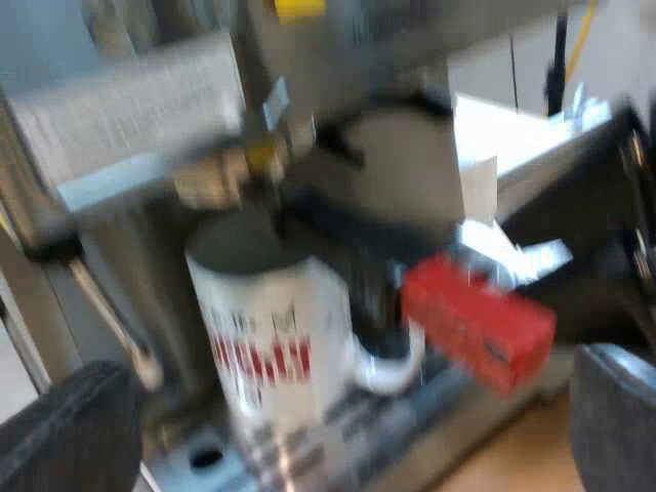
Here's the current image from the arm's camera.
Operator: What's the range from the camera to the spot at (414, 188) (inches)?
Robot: Approx. 17.5 in
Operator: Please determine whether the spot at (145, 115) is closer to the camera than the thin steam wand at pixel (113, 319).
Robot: Yes
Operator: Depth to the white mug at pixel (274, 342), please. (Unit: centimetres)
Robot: Approx. 31.2 cm
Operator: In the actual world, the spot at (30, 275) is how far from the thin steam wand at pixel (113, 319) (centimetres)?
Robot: Approx. 4.7 cm
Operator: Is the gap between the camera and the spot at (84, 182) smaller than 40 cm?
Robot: Yes
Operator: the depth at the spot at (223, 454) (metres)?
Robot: Approx. 0.336 m
